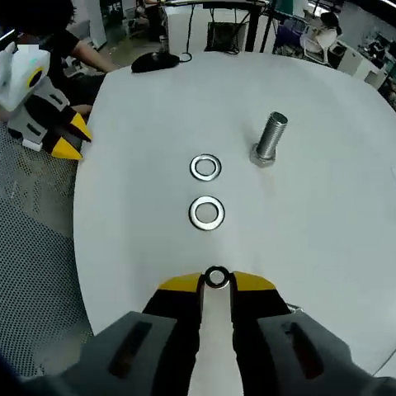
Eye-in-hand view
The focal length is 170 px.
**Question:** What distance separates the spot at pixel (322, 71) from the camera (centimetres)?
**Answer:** 34.5 cm

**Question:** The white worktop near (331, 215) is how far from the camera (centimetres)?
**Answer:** 16.5 cm

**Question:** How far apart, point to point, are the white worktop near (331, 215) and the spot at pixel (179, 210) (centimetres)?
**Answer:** 18.0 cm

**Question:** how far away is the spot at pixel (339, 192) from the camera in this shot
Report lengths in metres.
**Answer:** 0.176 m

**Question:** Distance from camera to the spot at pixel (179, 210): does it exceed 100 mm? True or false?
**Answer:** true

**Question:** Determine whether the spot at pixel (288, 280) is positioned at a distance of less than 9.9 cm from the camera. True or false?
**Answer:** false

